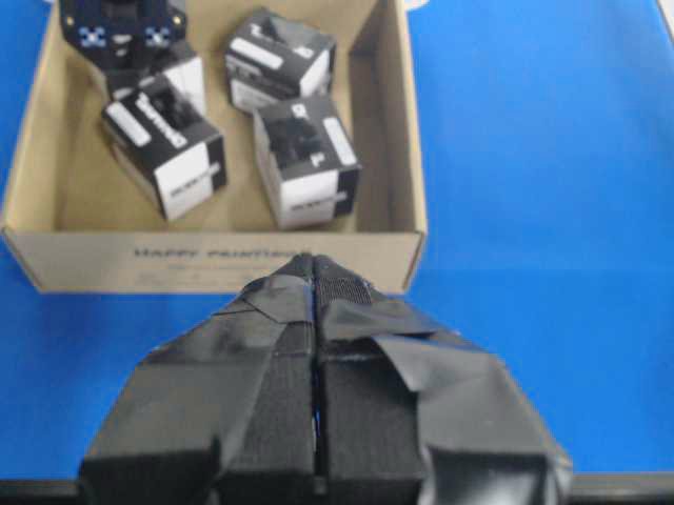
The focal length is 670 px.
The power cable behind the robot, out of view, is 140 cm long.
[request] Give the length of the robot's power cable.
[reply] The power cable is 140 cm long.
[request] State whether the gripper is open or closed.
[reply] The gripper is closed.
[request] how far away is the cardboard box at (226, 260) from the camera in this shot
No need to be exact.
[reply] 375 mm.
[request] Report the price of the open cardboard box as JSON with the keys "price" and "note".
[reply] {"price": null, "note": "The price can't be told from the photo."}
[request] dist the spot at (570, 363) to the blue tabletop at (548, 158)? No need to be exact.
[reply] 155 mm.
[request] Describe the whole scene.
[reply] An open tan cardboard box holding several small black-and-white cartons sits on a bright blue surface. A dark object with checkered markings is above the cartons at the upper left. The gripper's black-covered fingers extend up from the bottom of the view.
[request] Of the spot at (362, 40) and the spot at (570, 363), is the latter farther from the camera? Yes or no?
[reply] No.
